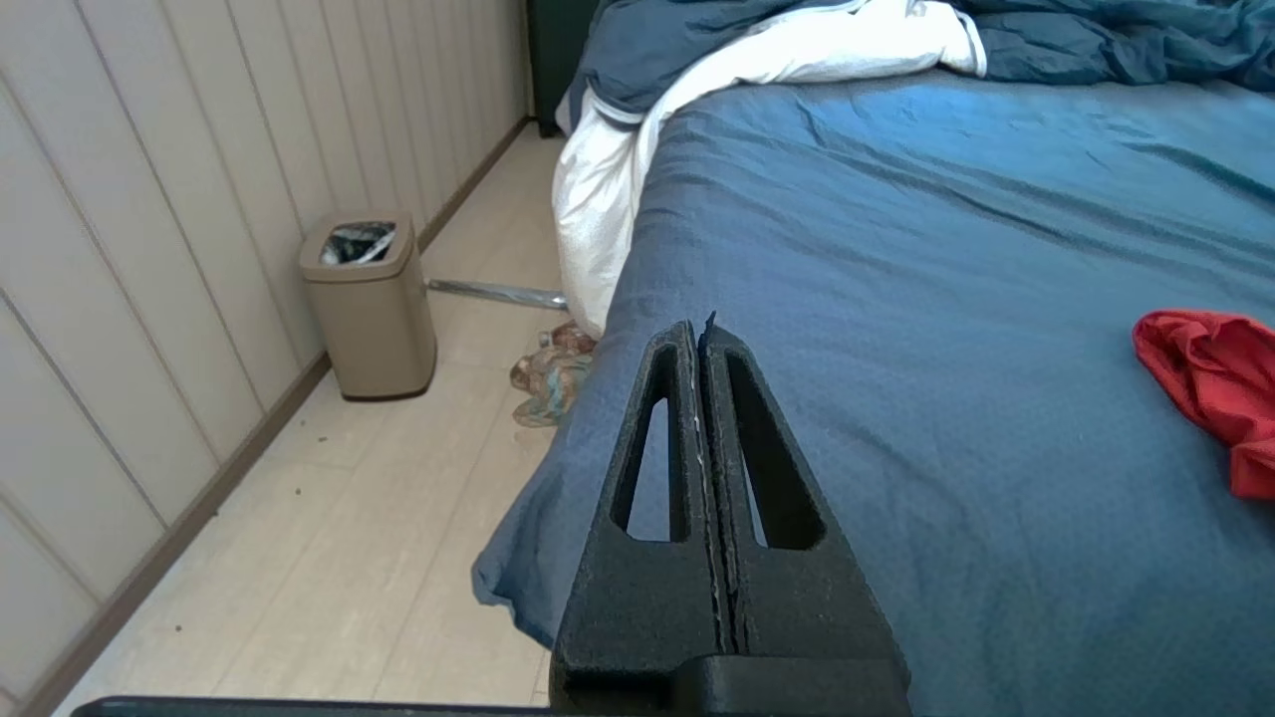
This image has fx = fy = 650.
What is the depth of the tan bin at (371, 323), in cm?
108.9
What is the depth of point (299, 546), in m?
0.889
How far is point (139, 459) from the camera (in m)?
0.817
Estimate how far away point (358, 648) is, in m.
0.791
